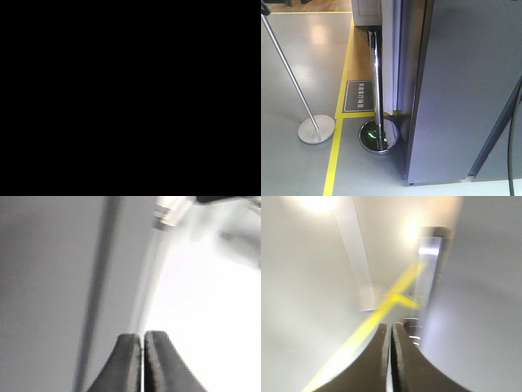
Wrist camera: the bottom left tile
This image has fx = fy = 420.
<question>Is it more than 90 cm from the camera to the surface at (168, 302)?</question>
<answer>Yes.</answer>
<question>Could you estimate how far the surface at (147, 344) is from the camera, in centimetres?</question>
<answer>11</answer>
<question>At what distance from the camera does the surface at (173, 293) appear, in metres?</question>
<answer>2.29</answer>
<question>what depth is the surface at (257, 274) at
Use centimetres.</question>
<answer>275</answer>
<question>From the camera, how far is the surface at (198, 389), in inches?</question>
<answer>3</answer>
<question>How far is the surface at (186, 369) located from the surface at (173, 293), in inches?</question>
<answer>87</answer>
